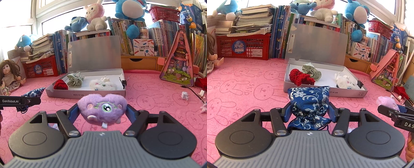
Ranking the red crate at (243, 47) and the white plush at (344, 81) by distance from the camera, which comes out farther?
In this photo, of the red crate at (243, 47) and the white plush at (344, 81), the more distant one is the red crate.
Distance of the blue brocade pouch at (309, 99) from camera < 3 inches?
No.
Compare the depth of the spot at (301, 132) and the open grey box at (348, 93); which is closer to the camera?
Measured from the camera, the closer of the spot at (301, 132) and the open grey box at (348, 93) is the spot at (301, 132).
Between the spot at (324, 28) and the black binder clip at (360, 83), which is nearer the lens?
Weighing the black binder clip at (360, 83) against the spot at (324, 28) for camera distance, the nearer is the black binder clip at (360, 83).
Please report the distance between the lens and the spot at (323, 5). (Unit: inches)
The camera depth at the spot at (323, 5) is 17.7 inches.
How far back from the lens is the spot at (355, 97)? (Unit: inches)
Along the camera's viewing axis, the spot at (355, 97) is 12.6 inches out.
